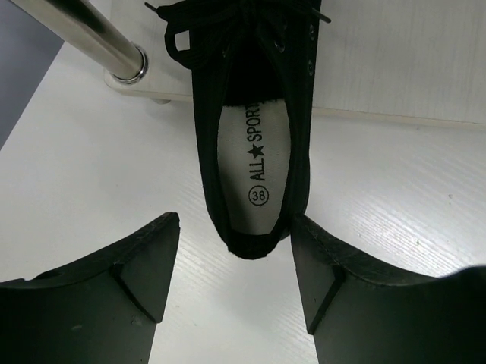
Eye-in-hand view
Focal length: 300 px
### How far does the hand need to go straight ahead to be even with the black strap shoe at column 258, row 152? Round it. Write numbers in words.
four centimetres

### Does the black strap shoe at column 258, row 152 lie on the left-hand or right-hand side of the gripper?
right

